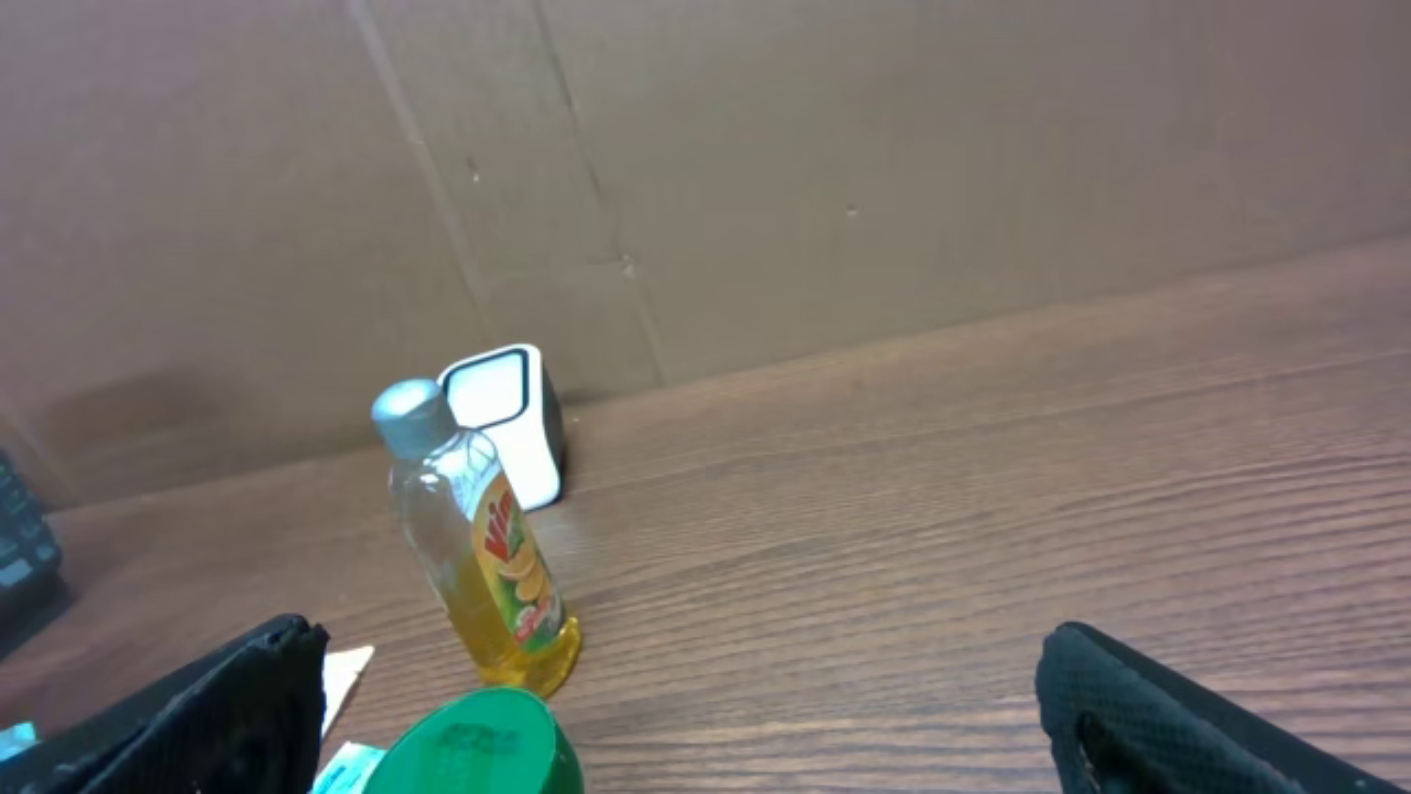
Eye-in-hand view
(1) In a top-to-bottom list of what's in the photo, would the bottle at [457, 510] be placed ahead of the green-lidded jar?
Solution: yes
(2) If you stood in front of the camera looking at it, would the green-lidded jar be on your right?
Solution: yes
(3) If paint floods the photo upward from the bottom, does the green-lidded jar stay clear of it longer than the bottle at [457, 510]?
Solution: no
